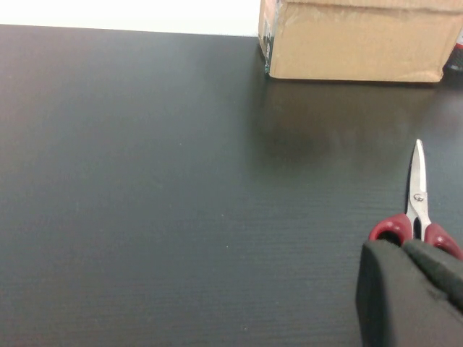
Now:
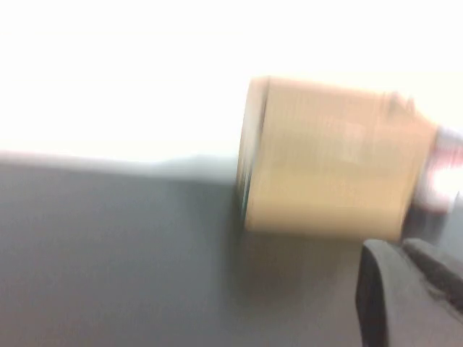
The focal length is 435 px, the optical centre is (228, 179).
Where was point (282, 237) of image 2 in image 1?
[309, 89]
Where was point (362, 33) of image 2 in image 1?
out of view
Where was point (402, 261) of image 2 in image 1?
on the gripper
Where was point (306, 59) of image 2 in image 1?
out of view
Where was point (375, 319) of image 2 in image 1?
on the gripper
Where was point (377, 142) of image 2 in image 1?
out of view
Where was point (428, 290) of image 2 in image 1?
on the gripper
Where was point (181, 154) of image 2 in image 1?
[194, 3]
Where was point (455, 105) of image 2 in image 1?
out of view
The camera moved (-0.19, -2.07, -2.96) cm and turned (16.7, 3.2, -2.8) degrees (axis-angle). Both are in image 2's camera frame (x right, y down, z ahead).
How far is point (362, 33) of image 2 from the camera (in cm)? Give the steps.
Match in image 1: out of view, so can't triangulate
Depth by eye ≈ 60.7 cm
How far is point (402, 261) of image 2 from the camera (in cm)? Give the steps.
Match in image 1: it moves with the camera, so can't triangulate
Depth by eye ≈ 10.1 cm
